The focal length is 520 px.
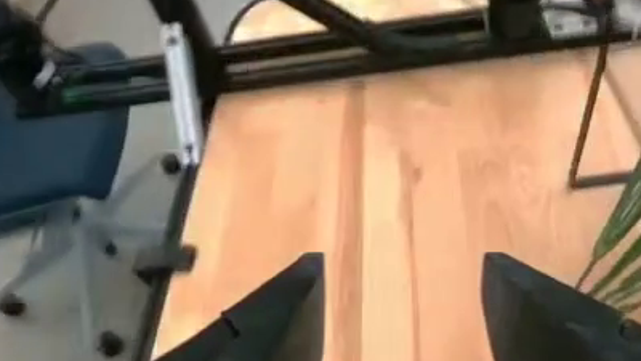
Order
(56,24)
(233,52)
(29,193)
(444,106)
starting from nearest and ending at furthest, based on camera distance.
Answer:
(444,106) < (233,52) < (29,193) < (56,24)

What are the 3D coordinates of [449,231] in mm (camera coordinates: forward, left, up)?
(452, -115, -45)

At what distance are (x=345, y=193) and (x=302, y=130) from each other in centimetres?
10.5

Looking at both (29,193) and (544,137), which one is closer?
(544,137)

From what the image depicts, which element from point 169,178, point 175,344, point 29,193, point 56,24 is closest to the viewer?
point 175,344

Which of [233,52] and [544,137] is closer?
[544,137]

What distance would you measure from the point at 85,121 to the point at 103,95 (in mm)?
528

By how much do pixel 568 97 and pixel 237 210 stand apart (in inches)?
14.00

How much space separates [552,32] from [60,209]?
102.5 centimetres

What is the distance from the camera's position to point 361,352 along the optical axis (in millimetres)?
405

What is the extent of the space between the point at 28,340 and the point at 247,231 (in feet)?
4.28

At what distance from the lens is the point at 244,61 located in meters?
0.65

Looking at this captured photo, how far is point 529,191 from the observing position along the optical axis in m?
0.46

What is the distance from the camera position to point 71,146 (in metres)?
1.10

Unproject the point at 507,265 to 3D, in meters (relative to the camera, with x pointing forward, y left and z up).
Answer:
(0.092, -0.034, -0.016)

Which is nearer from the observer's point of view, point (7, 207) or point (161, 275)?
point (161, 275)

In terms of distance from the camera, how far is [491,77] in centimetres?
55.5

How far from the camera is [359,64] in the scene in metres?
0.59

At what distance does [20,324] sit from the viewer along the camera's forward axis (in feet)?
5.03

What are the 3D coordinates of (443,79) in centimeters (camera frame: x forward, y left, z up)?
(56.9, -13.7, 11.2)

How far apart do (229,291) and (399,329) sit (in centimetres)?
15.8

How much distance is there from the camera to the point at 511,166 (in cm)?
47.9

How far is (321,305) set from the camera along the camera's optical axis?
98mm
